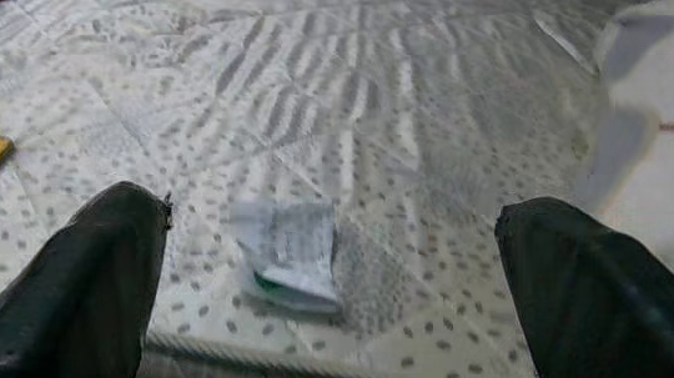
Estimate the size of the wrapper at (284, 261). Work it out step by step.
Physical size ~ 7.4 cm
Opposite edges: (280, 200), (288, 307)
Size in pixels = sqrt((288 - 280)**2 + (307 - 200)**2) = 107 px
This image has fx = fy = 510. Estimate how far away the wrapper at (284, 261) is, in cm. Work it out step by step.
Distance from the camera = focal length * physical size / size in pixels = 510 * 7.4 / 107 = 35.3 cm
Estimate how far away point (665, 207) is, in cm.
29.8
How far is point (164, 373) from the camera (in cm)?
29.2
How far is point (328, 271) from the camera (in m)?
0.344
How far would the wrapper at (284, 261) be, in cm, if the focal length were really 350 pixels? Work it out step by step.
Distance from the camera = focal length * physical size / size in pixels = 350 * 7.4 / 107 = 24.2 cm
